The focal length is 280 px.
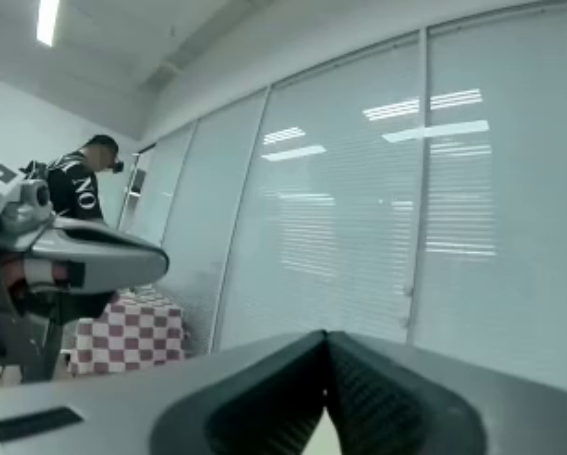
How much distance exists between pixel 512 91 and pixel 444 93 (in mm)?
263

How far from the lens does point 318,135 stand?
1.35 m

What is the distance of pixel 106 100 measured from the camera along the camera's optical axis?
3.67m

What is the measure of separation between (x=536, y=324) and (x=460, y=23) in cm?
119.0

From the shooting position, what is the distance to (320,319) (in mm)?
1146

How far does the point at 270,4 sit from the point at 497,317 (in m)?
2.80

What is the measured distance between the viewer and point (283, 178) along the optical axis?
1482 mm

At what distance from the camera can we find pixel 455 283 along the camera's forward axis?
78.8cm

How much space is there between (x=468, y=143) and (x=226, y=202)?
4.824 feet

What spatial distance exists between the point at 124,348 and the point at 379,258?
1.51 metres

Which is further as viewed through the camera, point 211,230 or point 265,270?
point 211,230

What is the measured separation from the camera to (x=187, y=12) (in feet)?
7.79

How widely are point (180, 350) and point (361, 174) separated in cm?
153.3

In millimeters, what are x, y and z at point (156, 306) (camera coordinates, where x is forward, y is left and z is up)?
(1671, 782, -485)

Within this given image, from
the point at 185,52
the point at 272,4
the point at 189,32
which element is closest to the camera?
the point at 272,4

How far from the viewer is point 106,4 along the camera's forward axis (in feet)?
7.79

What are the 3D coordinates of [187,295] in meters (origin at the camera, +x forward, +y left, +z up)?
(2.005, 0.694, -0.488)

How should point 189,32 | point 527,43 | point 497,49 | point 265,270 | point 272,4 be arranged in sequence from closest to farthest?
point 527,43, point 497,49, point 265,270, point 272,4, point 189,32

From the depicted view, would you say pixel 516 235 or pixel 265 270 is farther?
pixel 265 270

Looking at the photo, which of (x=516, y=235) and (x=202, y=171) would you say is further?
(x=202, y=171)

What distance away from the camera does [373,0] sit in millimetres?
1197

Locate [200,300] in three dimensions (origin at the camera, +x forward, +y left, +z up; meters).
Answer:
(1.863, 0.557, -0.488)

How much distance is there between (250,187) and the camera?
168.8 cm
